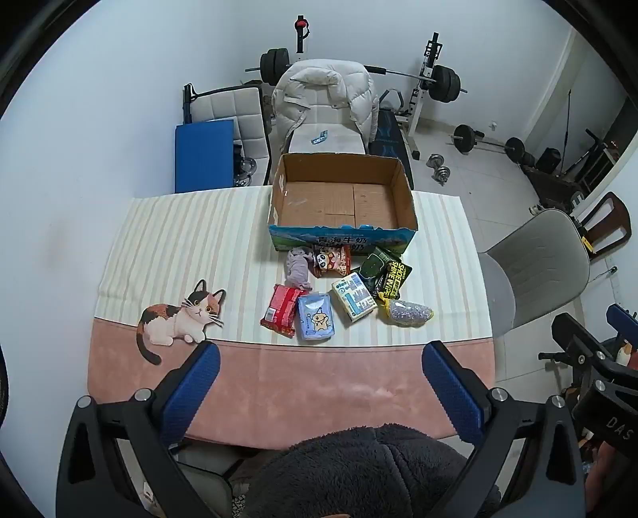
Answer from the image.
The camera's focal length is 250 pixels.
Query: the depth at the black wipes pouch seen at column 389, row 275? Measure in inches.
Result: 22.3 in
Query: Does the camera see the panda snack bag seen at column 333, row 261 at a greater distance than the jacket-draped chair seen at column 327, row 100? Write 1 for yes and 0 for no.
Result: 0
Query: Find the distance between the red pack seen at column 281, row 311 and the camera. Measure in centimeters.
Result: 52.5 cm
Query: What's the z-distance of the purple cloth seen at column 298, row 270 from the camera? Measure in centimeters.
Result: 56.4 cm
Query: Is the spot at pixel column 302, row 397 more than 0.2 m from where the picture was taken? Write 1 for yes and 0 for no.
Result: 1
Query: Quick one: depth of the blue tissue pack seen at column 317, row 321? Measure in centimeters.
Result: 52.1 cm
